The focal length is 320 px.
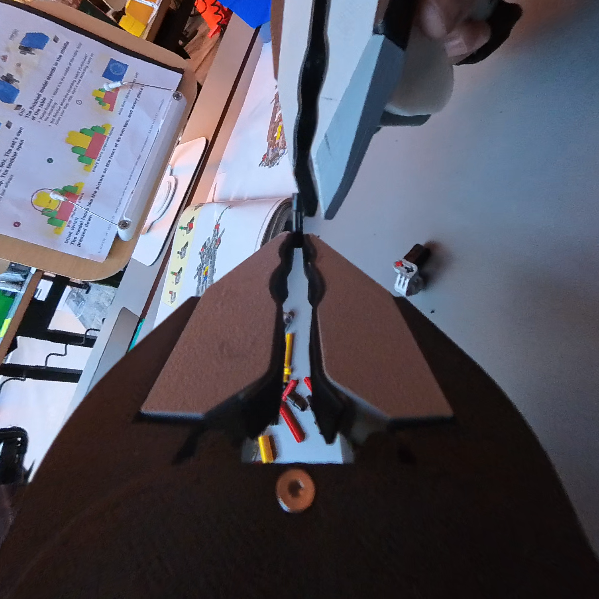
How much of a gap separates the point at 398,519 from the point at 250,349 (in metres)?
0.045

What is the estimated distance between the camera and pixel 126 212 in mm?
380

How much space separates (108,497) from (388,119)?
0.145 m

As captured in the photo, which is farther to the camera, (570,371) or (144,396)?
(570,371)

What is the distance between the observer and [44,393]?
342.0cm

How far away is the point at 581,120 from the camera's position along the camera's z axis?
0.145 m

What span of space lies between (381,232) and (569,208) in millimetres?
97

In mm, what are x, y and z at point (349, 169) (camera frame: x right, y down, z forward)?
(19, -51, 120)

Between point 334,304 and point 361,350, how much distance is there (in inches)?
0.72

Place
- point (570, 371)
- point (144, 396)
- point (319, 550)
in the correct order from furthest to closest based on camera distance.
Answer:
point (570, 371), point (144, 396), point (319, 550)

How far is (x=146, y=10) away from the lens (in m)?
1.489

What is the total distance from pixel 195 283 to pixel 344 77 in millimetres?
274

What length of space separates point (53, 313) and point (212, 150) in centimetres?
149.8

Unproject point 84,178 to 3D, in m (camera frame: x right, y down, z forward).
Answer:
(-0.269, -0.153, 0.386)

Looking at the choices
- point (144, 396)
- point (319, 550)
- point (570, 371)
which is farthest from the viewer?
point (570, 371)

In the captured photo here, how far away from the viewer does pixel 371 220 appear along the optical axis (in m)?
0.218

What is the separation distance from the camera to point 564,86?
153mm

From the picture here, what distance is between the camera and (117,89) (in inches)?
15.73

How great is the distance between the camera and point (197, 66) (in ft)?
9.639

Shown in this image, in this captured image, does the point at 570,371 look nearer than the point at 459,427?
No

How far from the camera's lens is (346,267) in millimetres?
108

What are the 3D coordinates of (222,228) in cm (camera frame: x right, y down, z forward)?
(-7.7, -7.2, 31.4)

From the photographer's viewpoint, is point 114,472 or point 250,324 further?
point 250,324
